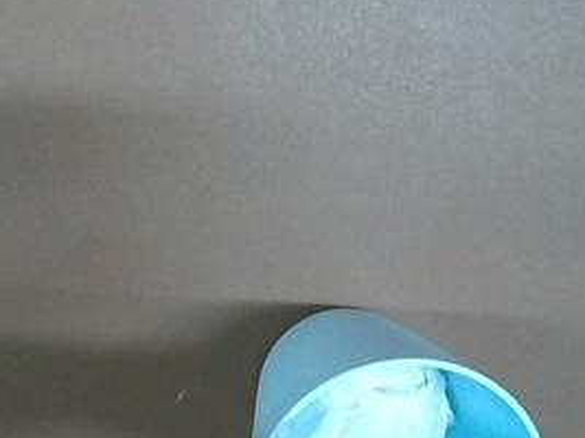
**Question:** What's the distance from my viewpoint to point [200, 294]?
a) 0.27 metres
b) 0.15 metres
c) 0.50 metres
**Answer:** a)

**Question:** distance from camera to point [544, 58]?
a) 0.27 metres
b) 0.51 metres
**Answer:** a)

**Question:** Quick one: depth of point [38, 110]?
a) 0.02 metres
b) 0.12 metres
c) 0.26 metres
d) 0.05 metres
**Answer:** c)

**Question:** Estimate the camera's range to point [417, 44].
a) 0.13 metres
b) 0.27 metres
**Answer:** b)

